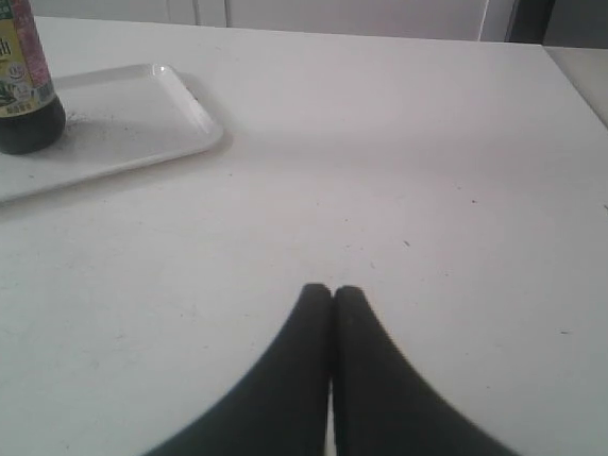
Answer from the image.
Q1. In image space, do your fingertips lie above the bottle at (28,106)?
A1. No.

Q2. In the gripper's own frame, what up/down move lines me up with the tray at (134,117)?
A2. The up/down offset of the tray at (134,117) from the tool axis, in the end effector's frame, is 4.1 cm down.

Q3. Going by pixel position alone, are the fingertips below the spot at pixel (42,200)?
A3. Yes.

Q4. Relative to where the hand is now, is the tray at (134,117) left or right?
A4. To center on the tray at (134,117), the arm must translate left.

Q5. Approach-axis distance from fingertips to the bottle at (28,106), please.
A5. The forward distance from the fingertips along the approach axis to the bottle at (28,106) is 31.8 cm.

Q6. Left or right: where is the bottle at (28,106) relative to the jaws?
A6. For alignment with the bottle at (28,106), the direction of travel is left.

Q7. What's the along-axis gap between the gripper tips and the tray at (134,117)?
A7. The approach-axis offset between the TCP and the tray at (134,117) is 39.1 cm.

